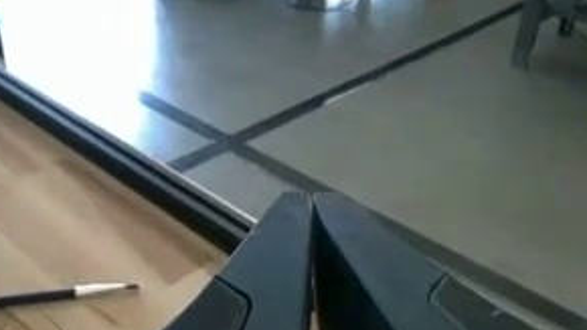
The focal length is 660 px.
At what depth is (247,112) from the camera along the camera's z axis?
7.848 feet

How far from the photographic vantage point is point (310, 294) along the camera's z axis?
78mm

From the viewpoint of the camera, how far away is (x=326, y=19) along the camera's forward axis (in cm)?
323.5

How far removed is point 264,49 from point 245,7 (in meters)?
0.546

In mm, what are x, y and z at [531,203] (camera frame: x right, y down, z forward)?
(707, 110, 2015)

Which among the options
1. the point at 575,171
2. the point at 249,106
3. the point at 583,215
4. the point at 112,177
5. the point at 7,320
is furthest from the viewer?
the point at 249,106

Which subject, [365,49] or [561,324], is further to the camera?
[365,49]

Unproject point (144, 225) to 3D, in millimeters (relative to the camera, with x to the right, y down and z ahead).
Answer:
(-103, 41, 455)

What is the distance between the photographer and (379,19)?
129.05 inches

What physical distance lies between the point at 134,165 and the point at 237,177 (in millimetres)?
1541

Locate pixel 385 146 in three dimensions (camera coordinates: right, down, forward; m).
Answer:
(0.307, -0.066, 2.246)

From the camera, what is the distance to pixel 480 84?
271.6 cm

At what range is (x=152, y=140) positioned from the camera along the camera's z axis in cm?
217.3

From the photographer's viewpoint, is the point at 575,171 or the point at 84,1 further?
the point at 84,1

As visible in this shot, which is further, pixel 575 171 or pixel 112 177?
pixel 575 171

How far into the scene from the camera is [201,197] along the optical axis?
1.516 feet

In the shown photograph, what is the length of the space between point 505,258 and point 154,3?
7.343 feet

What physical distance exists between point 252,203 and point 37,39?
1516 mm

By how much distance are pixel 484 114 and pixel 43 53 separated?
5.935ft

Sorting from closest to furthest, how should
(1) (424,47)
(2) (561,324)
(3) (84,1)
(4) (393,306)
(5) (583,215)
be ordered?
(4) (393,306) → (2) (561,324) → (5) (583,215) → (1) (424,47) → (3) (84,1)

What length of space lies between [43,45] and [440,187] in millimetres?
1788

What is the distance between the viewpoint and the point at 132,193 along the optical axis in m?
0.486

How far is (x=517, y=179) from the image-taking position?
2.128 meters
